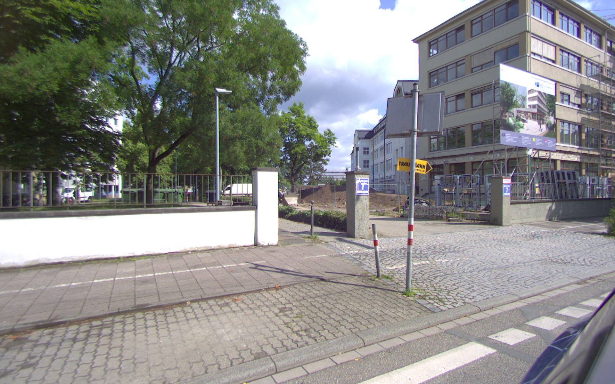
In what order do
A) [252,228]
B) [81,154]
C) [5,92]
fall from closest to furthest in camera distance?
1. [252,228]
2. [5,92]
3. [81,154]

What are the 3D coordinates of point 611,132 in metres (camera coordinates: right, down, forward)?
(36.78, -6.41, 37.93)

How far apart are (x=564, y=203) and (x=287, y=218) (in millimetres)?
13376

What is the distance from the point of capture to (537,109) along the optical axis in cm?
1531

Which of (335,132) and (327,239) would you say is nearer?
(327,239)

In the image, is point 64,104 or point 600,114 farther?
point 600,114

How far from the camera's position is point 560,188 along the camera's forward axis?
57.4 feet

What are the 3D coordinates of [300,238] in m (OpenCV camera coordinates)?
(-0.09, 1.33, 8.78)

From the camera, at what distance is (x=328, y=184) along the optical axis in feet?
101

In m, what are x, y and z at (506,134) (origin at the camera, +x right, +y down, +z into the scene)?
(9.02, -2.31, 14.11)

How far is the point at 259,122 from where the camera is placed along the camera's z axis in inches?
539

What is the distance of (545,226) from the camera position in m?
12.6

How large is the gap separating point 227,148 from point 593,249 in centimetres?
1765

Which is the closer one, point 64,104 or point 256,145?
point 64,104

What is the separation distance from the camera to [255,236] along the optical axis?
26.1ft

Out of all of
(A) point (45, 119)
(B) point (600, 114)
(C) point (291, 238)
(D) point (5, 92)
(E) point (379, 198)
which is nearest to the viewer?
(C) point (291, 238)

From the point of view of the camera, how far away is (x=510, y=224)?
1283cm

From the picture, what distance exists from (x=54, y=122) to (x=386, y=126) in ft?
45.5

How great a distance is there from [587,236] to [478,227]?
313 centimetres

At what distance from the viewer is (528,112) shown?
15.0 metres

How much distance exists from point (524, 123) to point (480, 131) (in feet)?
95.2

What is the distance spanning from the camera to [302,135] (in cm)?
3688

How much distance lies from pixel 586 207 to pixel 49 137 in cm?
2510
